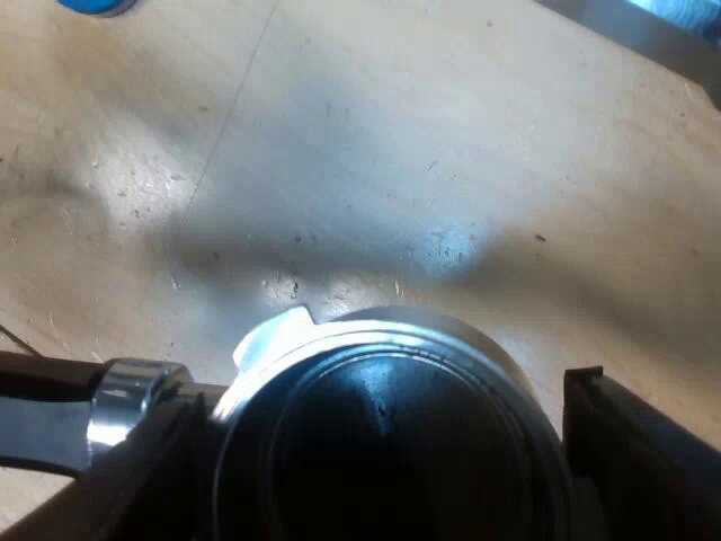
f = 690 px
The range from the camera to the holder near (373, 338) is 11 centimeters.
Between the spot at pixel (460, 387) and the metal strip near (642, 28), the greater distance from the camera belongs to the metal strip near (642, 28).
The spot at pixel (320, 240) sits 30 centimeters from the camera.
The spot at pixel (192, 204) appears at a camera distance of 32 centimeters.
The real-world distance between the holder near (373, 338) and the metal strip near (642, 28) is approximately 18 centimeters.
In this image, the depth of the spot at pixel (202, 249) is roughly 32 centimeters.
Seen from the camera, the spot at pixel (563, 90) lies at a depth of 27 centimeters.
